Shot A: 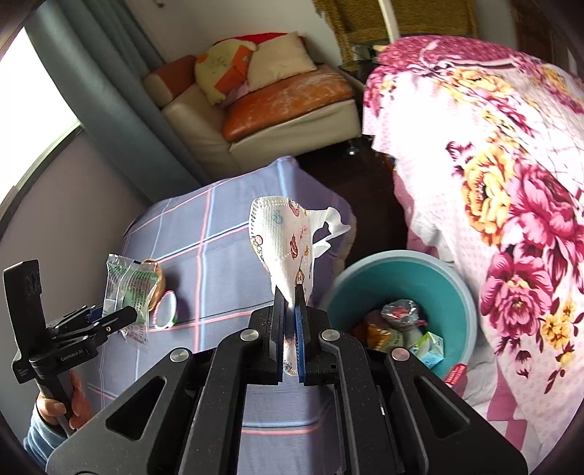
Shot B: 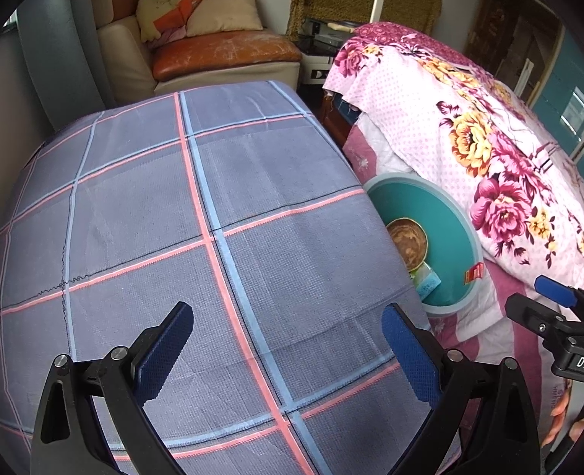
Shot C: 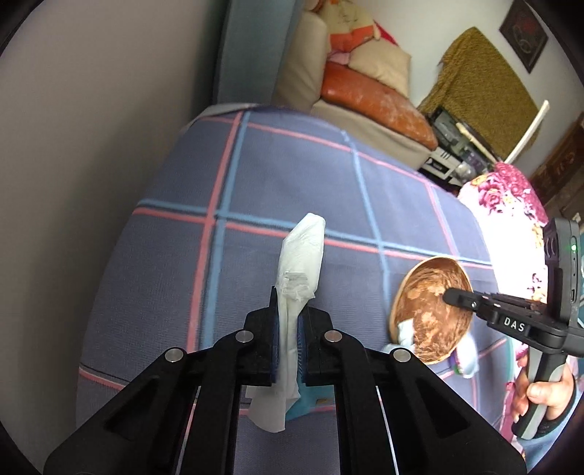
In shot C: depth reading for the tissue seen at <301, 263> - 117 mm
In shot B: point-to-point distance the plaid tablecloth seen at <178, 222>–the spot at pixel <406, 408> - 261 mm
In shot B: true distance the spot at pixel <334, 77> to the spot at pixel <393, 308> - 714 mm
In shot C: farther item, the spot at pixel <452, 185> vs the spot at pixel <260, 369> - the spot at pixel <452, 185>
